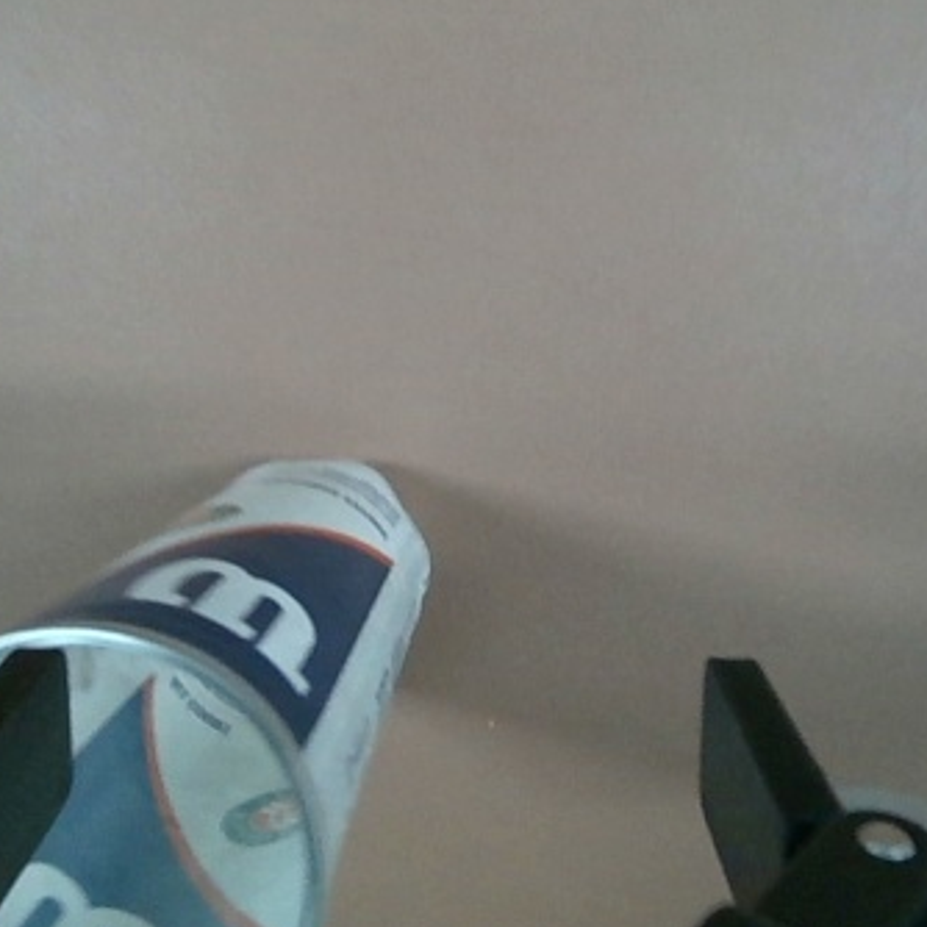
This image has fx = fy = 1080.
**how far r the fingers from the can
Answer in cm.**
2.6 cm

